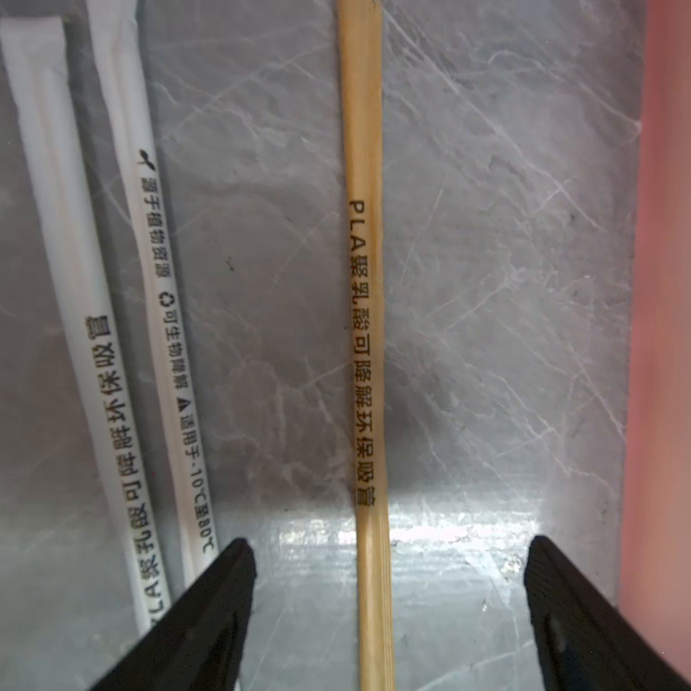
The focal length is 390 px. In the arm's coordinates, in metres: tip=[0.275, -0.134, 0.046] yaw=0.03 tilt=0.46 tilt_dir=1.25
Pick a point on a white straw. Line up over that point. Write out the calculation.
White straw: pixel (30, 37)
Where the gripper would land: (378, 497)
Gap right in the picture ≈ -0.093 m
Gap up in the picture ≈ 0.126 m
Picture right, in the arm's axes = (cos(yaw), sin(yaw)) = (cos(0.03), sin(0.03)) = (1.000, 0.030)
Picture up, in the arm's axes = (-sin(yaw), cos(yaw)) = (-0.030, 1.000)
Move = gap right × picture right + gap up × picture up = -0.093 × (1.000, 0.030) + 0.126 × (-0.030, 1.000) = (-0.097, 0.123) m
Target = tip + move = (0.275, -0.134) + (-0.097, 0.123) = (0.178, -0.011) m
Length of the move = √((-0.097)² + 0.123²) = 0.157 m
Lined up to begin with (within 0.02 m)? 0.157 ≥ 0.02, so no
